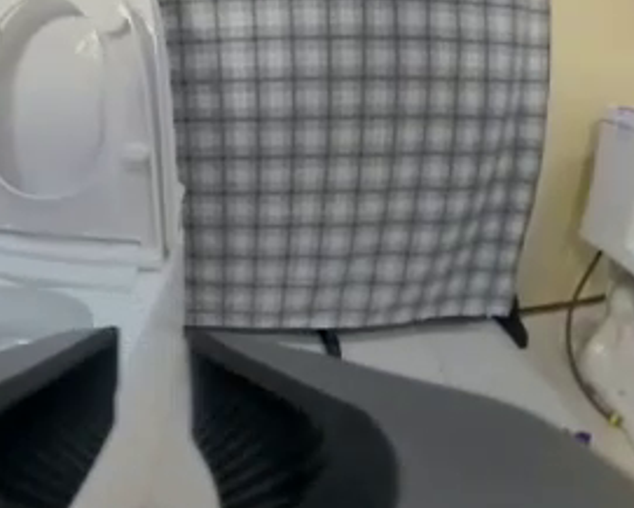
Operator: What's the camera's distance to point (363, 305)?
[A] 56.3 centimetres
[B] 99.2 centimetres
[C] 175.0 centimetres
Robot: [B] 99.2 centimetres
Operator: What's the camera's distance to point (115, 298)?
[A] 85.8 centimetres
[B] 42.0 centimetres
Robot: [B] 42.0 centimetres
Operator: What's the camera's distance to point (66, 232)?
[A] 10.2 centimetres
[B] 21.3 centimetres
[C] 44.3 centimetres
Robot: [C] 44.3 centimetres
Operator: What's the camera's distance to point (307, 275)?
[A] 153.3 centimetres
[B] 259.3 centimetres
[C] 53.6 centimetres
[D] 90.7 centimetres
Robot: [D] 90.7 centimetres
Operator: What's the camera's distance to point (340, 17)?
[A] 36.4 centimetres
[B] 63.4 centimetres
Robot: [B] 63.4 centimetres
